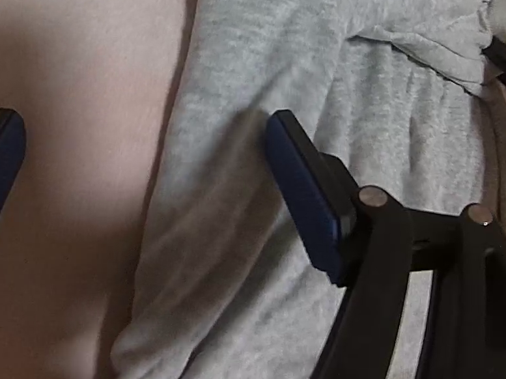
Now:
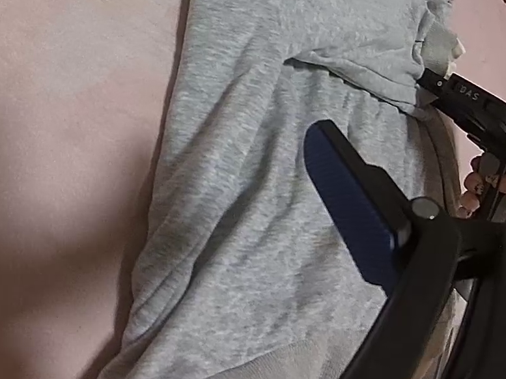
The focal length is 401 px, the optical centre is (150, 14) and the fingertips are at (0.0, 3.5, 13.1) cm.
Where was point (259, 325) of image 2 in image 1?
out of view
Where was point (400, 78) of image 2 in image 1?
[470, 52]
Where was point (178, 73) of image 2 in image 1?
[186, 63]
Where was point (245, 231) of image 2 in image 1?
[275, 282]
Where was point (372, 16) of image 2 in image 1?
out of view
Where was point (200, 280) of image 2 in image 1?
[214, 349]
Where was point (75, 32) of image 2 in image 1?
[26, 7]
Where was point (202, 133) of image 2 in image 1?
[218, 165]
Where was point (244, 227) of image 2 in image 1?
[274, 278]
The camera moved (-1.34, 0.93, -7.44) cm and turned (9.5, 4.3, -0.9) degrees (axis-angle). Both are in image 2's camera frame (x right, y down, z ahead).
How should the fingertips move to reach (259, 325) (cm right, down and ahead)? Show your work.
Same point in image 1: out of view, so can't triangulate
Depth ≈ 15.5 cm
Right of the camera ≈ 5.6 cm
Down from the camera ≈ 16.0 cm
Offset = (right, down, depth) - fingertips = (5.6, 16.0, 15.5) - (0.0, 3.5, 13.1) = (5.6, 12.5, 2.4) cm
Between the fingers? no
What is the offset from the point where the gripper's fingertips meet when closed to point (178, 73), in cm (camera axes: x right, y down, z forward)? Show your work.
Same point in image 1: (186, 63)
Lens distortion: small
Without the rotation = (186, 63) rotated by (-9.5, -4.3, 0.9) degrees = (155, 133)
Shift in y = 133 - 73 = 60 px
Pixels from centre = 133 - 14 = 119 px
Depth = (focal length * move down - pixels from centre * move ahead) / shift = (401 * 0.93 - 119 * (-7.44)) / 60 = (372.93 - (-885.36)) / 60 = 1258.29 / 60 = 21.0 cm
Right of the camera = (x - centre x) * depth / focal length = (178 - 150) * 21.0 / 401 = 1.5 cm
Down from the camera = (y - centre y) * depth / focal length = (73 - 14) * 21.0 / 401 = 3.1 cm
Offset = (right, down, depth) - fingertips = (1.5, 3.1, 21.0) - (0.0, 3.5, 13.1) = (1.5, -0.4, 7.9) cm
Between the fingers? no
